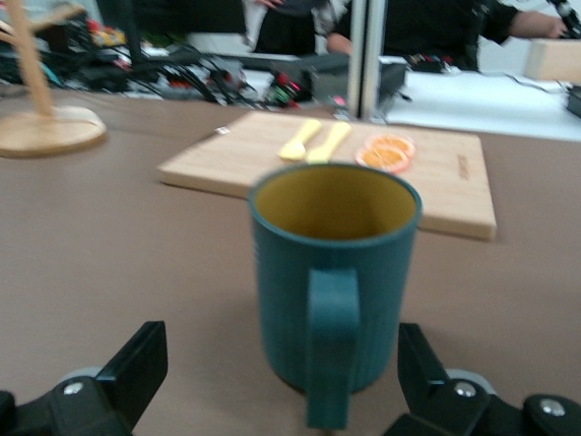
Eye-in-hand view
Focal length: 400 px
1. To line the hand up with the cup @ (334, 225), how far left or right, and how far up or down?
1.0in right, 1.5in up
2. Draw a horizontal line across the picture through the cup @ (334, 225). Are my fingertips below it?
yes
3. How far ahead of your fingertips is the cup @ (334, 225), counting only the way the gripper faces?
2.9in
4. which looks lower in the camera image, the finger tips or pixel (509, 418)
pixel (509, 418)
